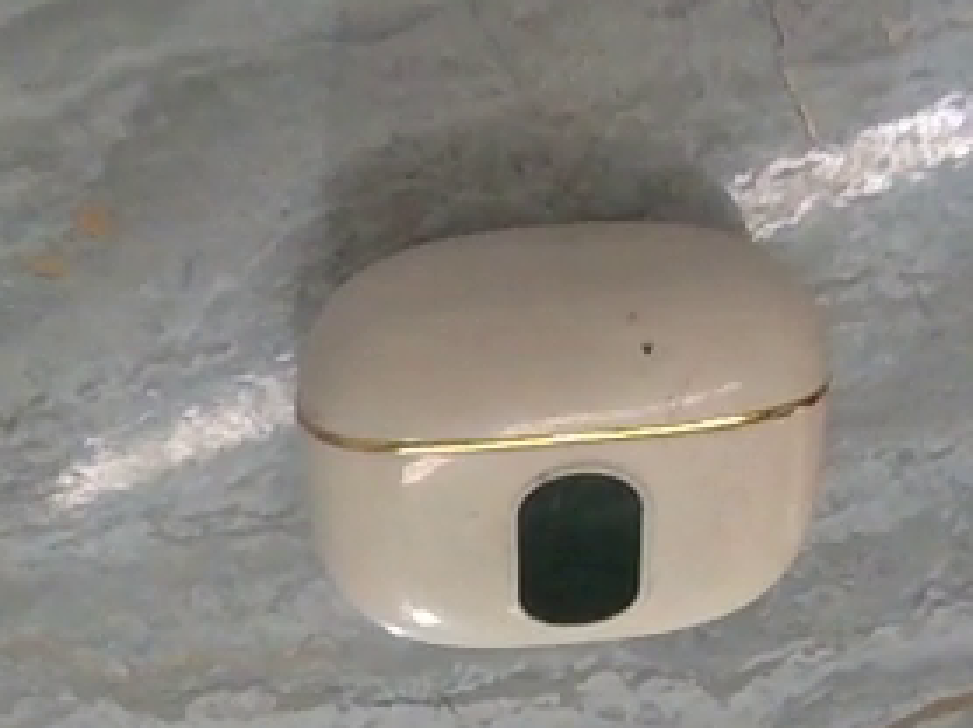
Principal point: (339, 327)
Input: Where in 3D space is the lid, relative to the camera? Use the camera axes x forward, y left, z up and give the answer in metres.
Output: 0.130, -0.019, -0.001
